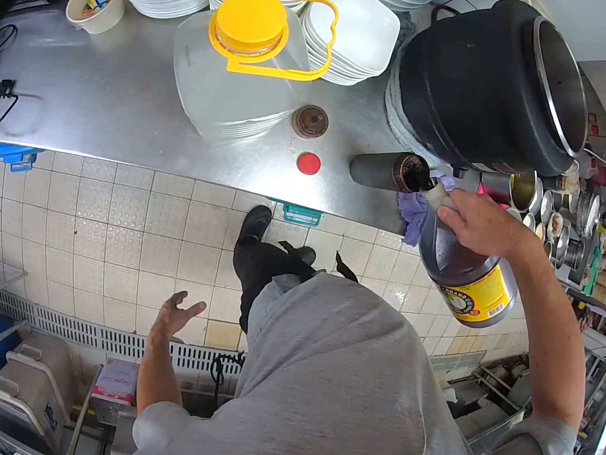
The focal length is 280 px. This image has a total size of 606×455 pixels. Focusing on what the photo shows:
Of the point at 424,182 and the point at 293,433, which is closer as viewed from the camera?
the point at 293,433

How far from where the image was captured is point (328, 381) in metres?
0.24

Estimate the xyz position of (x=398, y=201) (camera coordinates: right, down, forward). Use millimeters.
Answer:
(203, -58, 569)

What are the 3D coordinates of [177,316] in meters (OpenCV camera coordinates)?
(-0.296, 0.205, 0.583)

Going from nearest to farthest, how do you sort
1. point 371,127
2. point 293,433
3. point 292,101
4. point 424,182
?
point 293,433 → point 424,182 → point 292,101 → point 371,127

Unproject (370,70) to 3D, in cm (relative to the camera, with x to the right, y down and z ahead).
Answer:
(10.1, -23.6, 36.1)

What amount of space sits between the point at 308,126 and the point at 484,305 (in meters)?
0.43

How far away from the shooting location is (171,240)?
4.062ft

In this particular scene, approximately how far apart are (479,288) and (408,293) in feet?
4.91

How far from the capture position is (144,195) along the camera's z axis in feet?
3.81

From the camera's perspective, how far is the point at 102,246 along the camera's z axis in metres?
1.12

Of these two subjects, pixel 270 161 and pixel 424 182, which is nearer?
pixel 424 182

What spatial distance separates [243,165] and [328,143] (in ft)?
0.53

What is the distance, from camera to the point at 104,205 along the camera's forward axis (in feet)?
3.56

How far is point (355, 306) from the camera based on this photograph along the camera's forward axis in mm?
381

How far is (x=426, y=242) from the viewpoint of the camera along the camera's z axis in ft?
1.33

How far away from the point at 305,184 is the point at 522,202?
0.65 metres

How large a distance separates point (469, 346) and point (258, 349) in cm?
261.6

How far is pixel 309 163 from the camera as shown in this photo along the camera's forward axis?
49.0 cm

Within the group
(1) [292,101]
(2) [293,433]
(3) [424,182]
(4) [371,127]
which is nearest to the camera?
(2) [293,433]

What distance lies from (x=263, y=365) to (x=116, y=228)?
1184 mm

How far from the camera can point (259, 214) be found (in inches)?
49.85

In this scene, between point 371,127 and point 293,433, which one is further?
point 371,127
